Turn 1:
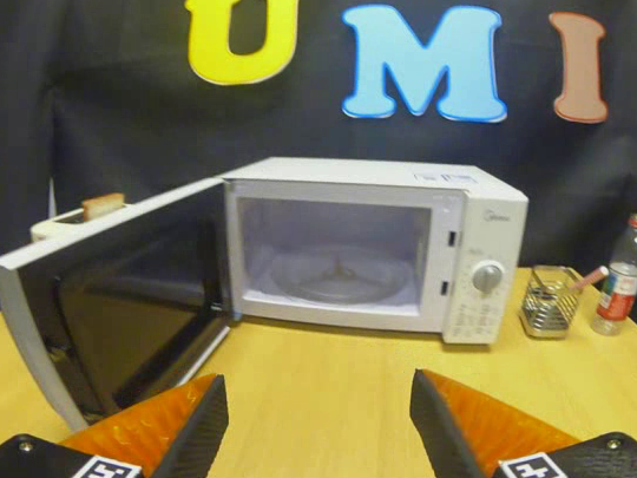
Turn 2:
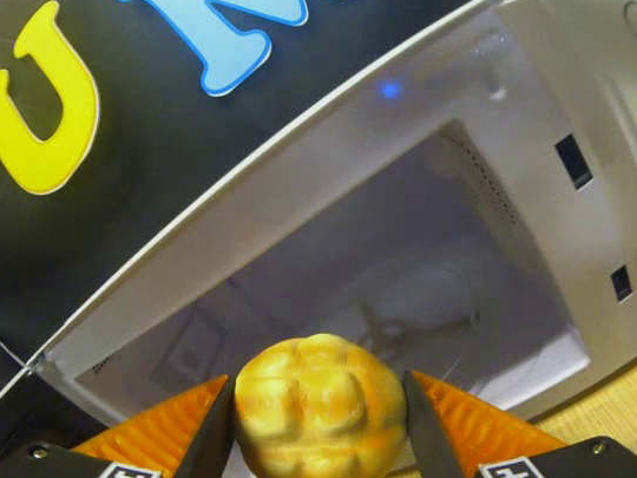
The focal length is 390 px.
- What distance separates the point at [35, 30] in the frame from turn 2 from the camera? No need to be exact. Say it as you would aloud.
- Forty-one centimetres.
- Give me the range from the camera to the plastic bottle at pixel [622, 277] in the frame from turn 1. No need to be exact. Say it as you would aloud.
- Forty-four centimetres.
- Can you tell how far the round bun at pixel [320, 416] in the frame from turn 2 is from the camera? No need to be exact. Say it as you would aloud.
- Eleven centimetres.
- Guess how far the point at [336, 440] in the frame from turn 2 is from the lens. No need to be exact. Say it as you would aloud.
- Eleven centimetres.
